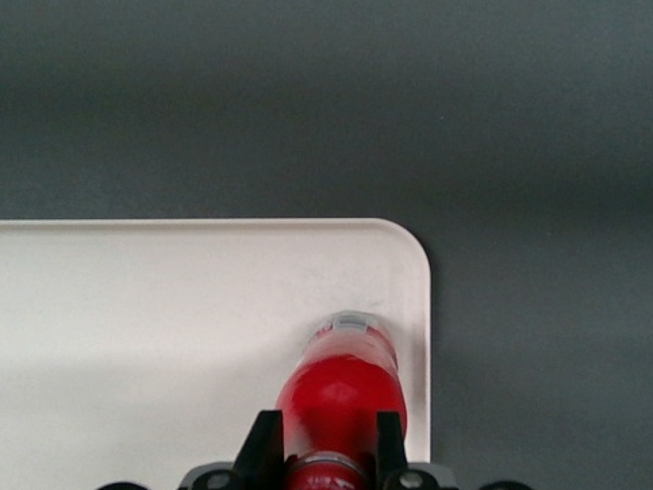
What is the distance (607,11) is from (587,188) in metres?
0.11

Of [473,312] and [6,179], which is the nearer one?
[473,312]

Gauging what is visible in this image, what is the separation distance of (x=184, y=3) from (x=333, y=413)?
28.5 cm

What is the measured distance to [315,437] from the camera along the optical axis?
14.9 cm

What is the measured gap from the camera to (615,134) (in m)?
0.31

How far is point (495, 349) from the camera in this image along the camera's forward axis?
30.6cm

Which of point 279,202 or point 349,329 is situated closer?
point 349,329

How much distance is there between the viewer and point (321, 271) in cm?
31.8

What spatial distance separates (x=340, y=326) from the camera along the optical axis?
254 millimetres

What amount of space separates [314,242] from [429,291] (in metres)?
0.07

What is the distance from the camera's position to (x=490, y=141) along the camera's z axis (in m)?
0.32

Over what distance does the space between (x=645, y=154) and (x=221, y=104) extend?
0.860 ft

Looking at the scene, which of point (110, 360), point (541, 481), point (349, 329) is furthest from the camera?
point (110, 360)

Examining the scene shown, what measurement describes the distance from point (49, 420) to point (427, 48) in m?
0.33

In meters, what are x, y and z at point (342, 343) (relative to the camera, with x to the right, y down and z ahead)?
(0.007, 0.041, 0.215)

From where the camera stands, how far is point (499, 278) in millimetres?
309

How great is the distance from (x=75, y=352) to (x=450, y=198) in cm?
25.1

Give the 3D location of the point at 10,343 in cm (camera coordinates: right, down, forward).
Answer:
(-19.7, 6.2, 33.2)

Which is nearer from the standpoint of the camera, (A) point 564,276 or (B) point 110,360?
(A) point 564,276

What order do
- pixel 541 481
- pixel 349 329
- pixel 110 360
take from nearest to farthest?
pixel 349 329
pixel 541 481
pixel 110 360

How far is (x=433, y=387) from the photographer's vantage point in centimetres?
30.8

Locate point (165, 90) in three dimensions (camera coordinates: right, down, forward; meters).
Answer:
(-0.100, -0.097, 0.335)

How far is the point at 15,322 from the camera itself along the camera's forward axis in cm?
33.3
